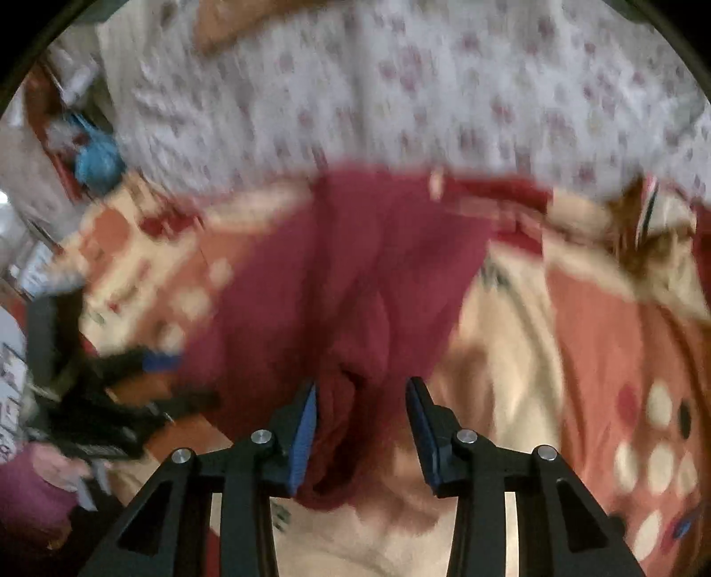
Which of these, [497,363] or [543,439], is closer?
[543,439]

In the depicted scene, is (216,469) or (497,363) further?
(497,363)

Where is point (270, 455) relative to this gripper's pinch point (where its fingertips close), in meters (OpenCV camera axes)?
(-0.026, 0.005, -0.059)

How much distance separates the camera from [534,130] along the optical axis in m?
0.207

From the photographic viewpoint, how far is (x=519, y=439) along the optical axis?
140mm

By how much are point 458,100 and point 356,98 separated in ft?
0.418

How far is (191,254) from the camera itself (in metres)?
0.370

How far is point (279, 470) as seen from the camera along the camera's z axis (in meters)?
0.065

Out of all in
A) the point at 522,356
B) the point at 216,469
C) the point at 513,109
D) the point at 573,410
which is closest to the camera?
the point at 216,469

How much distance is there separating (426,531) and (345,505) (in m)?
0.054

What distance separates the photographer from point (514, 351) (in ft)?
0.584

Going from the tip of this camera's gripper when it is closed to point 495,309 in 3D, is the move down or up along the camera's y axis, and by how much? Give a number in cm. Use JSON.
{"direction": "up", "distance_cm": 4.1}

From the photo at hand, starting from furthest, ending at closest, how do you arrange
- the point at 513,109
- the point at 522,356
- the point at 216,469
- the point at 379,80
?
the point at 379,80 → the point at 513,109 → the point at 522,356 → the point at 216,469

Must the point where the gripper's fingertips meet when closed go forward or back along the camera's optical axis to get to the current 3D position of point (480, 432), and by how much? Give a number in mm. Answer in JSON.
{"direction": "forward", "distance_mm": 22}

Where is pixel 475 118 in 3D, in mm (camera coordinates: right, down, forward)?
(134, -223, 231)

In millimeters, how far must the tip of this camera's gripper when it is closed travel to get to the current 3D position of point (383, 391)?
40

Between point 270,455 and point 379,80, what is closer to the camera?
point 270,455

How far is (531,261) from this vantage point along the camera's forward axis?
0.225m

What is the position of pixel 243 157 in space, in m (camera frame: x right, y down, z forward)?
(-0.189, -0.260, 0.372)

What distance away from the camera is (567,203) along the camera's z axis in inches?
8.71

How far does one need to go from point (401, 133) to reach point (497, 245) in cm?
17.4

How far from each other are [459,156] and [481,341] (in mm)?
215

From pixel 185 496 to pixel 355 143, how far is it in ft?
1.208

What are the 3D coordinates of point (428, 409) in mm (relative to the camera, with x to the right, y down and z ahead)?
(25, 33, 90)

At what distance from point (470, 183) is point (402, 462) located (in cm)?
28.4

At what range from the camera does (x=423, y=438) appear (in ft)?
0.270

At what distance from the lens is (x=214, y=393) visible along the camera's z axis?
168mm
